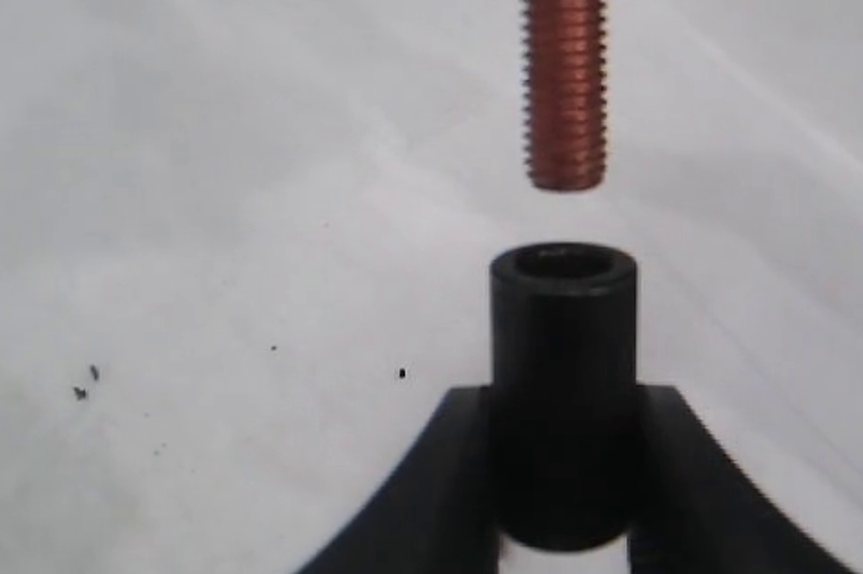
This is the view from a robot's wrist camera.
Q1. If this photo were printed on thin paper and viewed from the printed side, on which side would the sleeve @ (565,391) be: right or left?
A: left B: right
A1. B

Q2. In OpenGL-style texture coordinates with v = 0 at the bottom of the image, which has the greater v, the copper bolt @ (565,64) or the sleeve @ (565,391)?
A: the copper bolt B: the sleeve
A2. A

